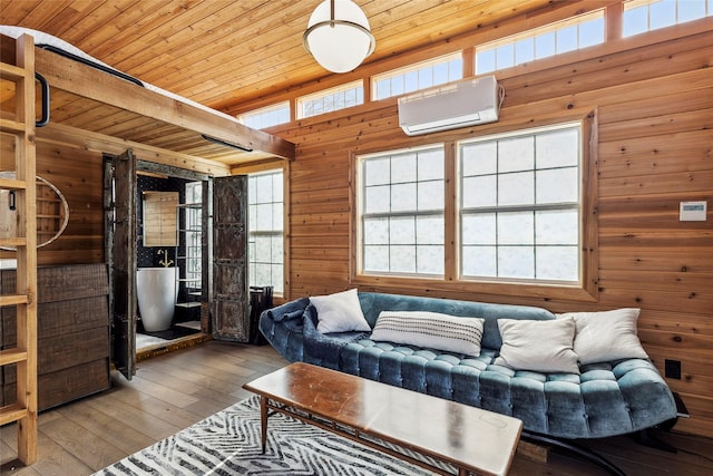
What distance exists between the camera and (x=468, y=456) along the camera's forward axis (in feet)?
4.51

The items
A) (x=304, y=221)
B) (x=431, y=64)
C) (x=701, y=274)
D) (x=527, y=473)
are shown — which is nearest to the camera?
(x=527, y=473)

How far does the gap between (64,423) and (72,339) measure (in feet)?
1.97

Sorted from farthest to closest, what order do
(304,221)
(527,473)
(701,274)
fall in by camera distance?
(304,221), (701,274), (527,473)

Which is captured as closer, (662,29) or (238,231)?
(662,29)

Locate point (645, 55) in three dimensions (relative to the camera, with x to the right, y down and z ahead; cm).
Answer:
(211, -133, 254)

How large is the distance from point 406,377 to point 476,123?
2.22 metres

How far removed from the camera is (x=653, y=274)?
2504 mm

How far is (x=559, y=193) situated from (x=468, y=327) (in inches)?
53.6

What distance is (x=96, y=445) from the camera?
2158mm

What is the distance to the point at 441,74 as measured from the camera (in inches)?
135

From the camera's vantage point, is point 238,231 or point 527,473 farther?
point 238,231

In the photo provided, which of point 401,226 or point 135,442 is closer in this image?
point 135,442

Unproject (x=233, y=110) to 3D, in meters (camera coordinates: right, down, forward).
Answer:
(-1.70, -1.76, 4.83)

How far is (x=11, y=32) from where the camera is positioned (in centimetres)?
204

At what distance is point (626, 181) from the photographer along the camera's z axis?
8.49 ft

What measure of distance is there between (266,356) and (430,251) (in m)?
2.11

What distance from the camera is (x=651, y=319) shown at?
8.22 feet

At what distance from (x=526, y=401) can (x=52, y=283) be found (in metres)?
3.34

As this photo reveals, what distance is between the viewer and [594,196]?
2688 millimetres

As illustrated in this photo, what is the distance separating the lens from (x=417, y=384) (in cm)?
238

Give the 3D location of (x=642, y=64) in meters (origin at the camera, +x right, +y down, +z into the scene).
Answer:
(2.09, -1.27, 2.55)

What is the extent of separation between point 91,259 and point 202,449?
2410 mm
